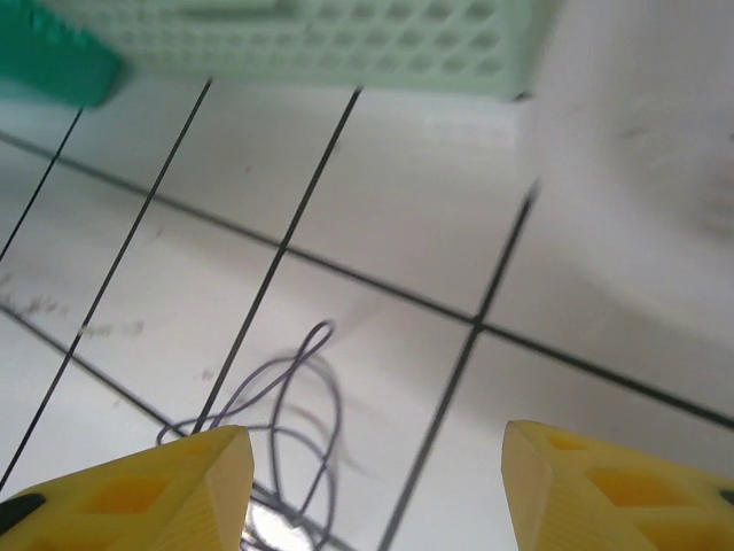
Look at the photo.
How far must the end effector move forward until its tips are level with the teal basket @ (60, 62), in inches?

9

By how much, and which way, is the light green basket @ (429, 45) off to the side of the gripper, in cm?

right: 2

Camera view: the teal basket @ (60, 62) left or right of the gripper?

left

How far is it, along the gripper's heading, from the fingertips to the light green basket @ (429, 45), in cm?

13

